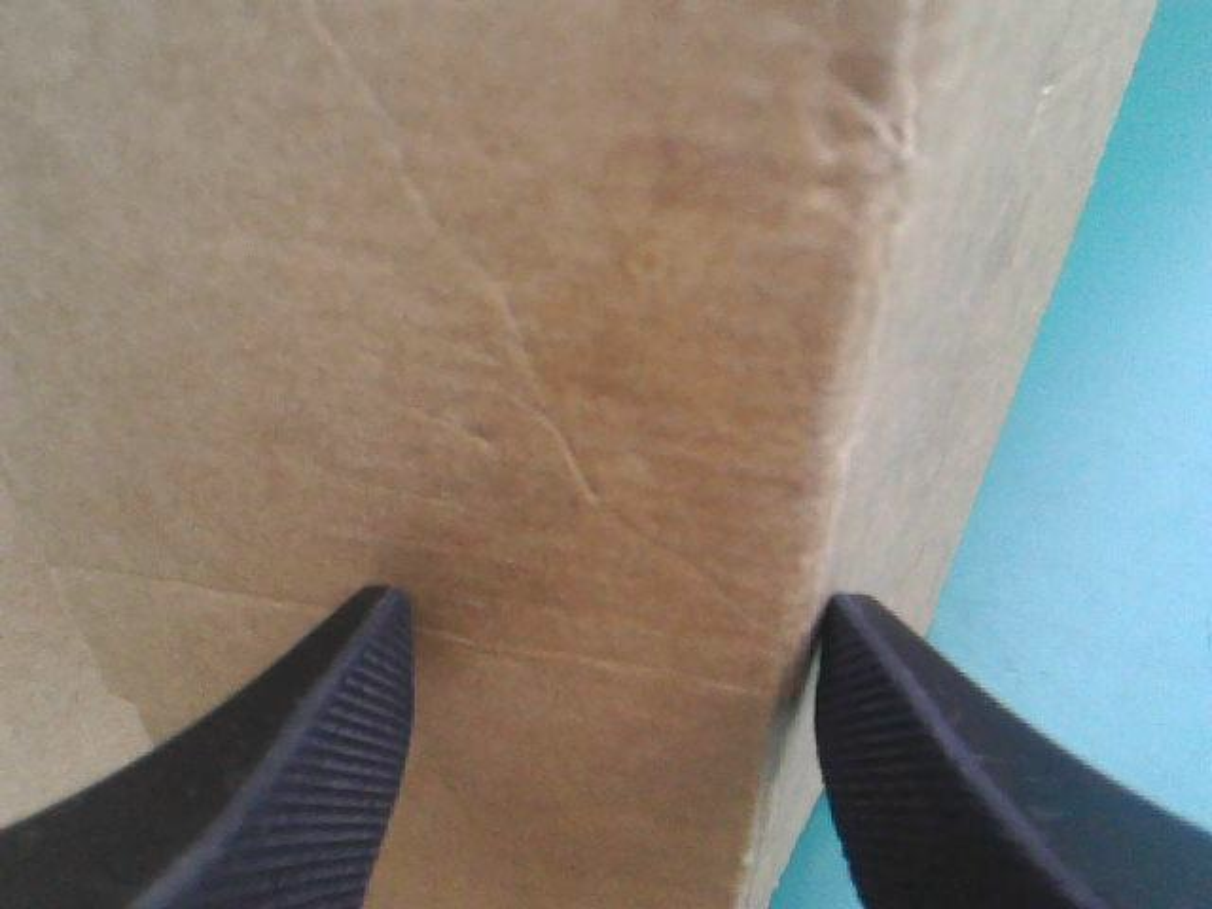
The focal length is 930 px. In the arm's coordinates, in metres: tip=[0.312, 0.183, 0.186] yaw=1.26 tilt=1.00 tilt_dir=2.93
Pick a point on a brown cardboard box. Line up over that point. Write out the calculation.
Brown cardboard box: at (603, 326)
Where the gripper would land: (614, 656)
Offset right in the image ≈ 0.004 m
Offset up in the image ≈ 0.016 m
Image right, in the arm's axes = (cos(yaw), sin(yaw)) = (cos(1.26), sin(1.26)) = (0.306, 0.952)
Image up, in the arm's axes = (-sin(yaw), cos(yaw)) = (-0.952, 0.306)
Move = offset right · image right + offset up · image up = 0.004 · (0.306, 0.952) + 0.016 · (-0.952, 0.306) = (-0.014, 0.009) m
Goal = tip + move = (0.312, 0.183) + (-0.014, 0.009) = (0.298, 0.192) m
Length of the move = √((-0.014)² + 0.009²) = 0.017 m
Lined up already (within 0.02 m)? 0.017 < 0.02, so yes
